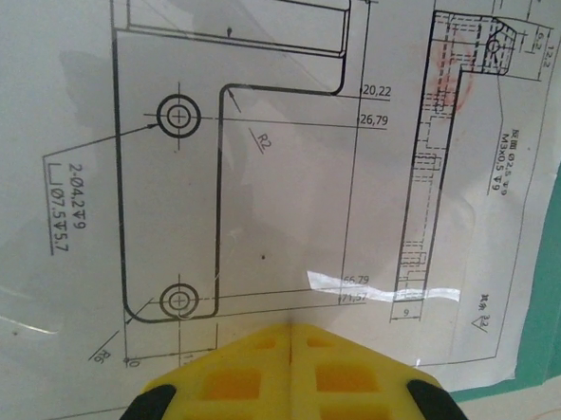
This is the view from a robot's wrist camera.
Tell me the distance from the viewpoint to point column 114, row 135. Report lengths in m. Around 0.072m.
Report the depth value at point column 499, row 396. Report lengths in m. Somewhere near 0.127m.
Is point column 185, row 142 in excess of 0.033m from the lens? yes
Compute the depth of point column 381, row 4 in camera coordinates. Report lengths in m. The depth is 0.080m.
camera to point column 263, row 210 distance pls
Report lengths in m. 0.085m, roughly.
